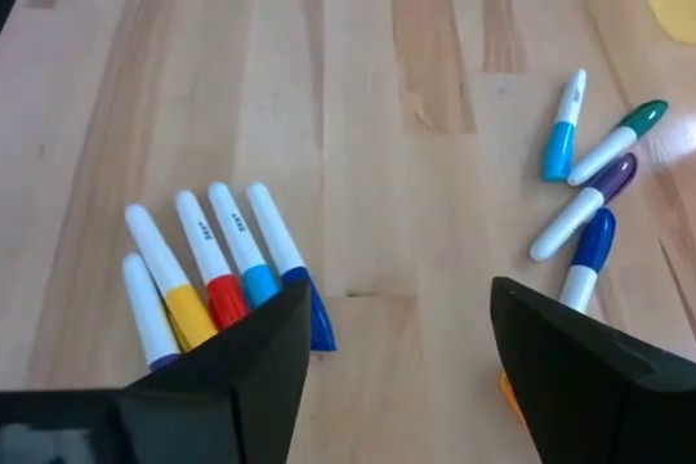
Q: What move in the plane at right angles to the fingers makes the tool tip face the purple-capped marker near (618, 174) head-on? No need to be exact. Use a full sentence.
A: In the plane at right angles to the fingers, the tool must move to align with the purple-capped marker near (618, 174) by 0.12 m to the right and 0.01 m up.
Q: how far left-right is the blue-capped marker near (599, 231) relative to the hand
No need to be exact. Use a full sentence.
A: To be in line with the blue-capped marker near (599, 231), the fingertips should slide 0.10 m to the right.
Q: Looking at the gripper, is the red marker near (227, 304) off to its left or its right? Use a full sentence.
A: Compared with the jaws, the red marker near (227, 304) is off to the left.
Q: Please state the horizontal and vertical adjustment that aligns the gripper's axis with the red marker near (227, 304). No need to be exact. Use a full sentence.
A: In the gripper frame, pointing the fingers straight at the red marker near (227, 304) calls for a shift of 0.07 m to the left and 0.04 m down.
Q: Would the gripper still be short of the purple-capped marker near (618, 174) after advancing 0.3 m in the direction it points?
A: No.
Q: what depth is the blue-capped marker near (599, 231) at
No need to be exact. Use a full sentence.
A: The blue-capped marker near (599, 231) is at a depth of 0.21 m.
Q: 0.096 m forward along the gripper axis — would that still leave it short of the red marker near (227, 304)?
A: No.
